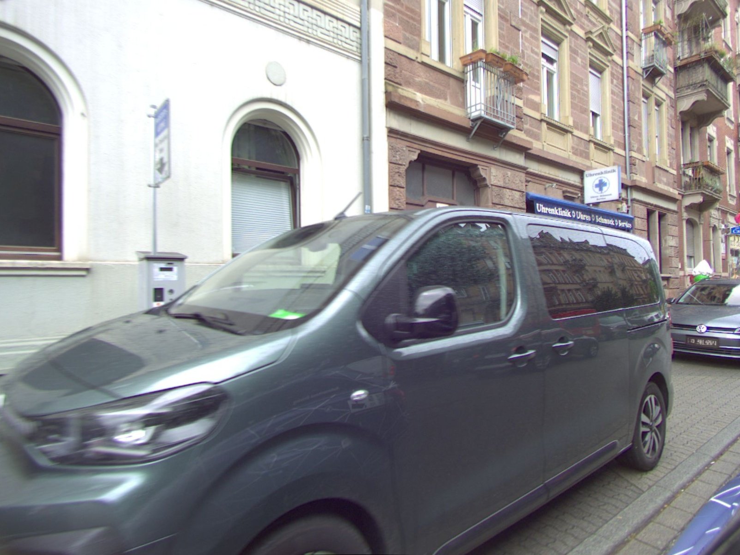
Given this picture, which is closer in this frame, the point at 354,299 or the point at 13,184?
the point at 354,299

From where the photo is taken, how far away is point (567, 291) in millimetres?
2953

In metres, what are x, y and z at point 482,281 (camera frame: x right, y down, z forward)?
(0.70, 0.02, 2.87)

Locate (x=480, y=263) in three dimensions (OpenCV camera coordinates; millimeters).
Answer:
(672, -81, 2824)

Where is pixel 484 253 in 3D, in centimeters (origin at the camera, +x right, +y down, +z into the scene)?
(68, -13, 274)

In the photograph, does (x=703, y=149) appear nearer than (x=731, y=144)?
Yes

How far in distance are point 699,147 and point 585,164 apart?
34.8ft

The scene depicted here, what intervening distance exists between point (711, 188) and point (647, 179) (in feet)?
16.4

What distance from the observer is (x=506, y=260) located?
2.63 meters

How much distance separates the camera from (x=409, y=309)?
3.18 metres

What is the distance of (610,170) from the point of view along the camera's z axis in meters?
11.3

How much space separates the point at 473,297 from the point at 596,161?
11146 mm

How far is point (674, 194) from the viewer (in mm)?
15711

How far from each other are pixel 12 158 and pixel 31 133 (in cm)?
315

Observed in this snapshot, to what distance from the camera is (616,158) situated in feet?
43.0

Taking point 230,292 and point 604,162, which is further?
point 604,162

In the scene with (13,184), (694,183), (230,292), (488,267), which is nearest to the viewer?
(488,267)

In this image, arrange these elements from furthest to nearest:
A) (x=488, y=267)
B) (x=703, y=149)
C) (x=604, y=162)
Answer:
(x=703, y=149), (x=604, y=162), (x=488, y=267)

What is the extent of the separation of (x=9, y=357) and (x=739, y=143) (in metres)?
29.2

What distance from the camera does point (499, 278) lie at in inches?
105

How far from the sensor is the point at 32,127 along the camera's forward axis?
4.52m

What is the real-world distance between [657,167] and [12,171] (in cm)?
1692

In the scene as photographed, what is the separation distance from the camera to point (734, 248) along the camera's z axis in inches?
841
